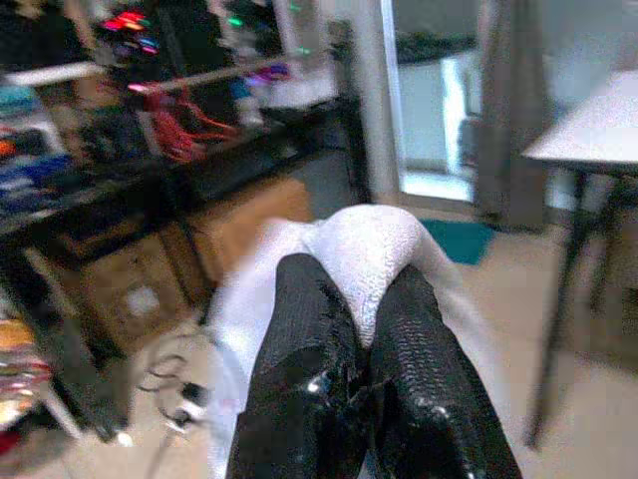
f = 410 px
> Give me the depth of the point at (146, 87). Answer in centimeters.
approximately 95.5 centimeters
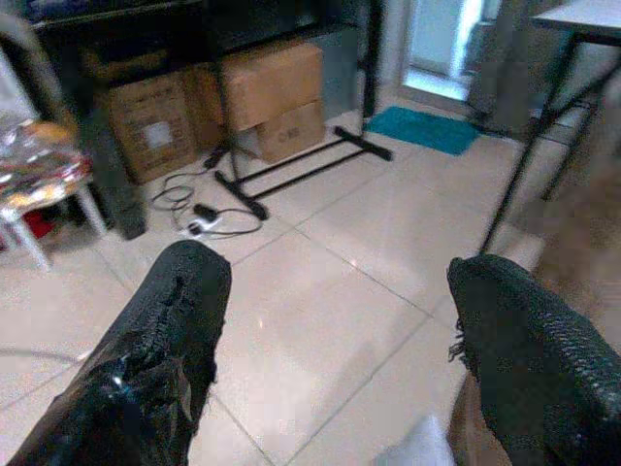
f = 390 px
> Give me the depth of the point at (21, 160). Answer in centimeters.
approximately 107.9 centimeters
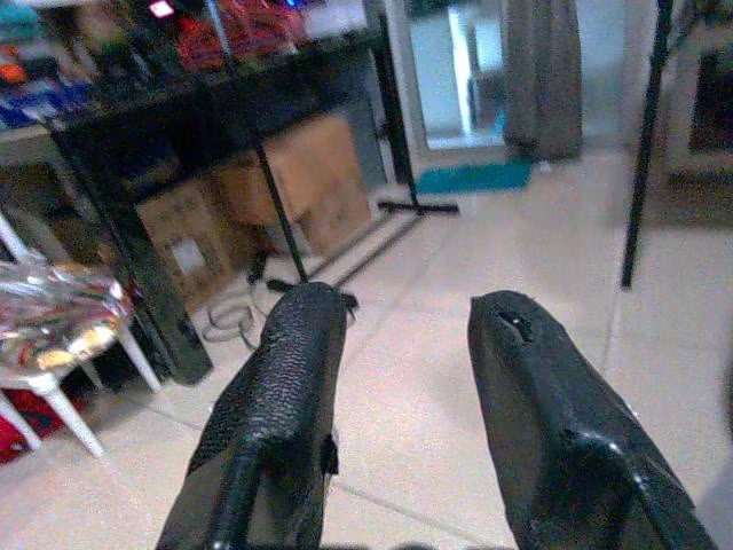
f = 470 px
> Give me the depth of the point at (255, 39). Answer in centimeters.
approximately 114.1 centimeters
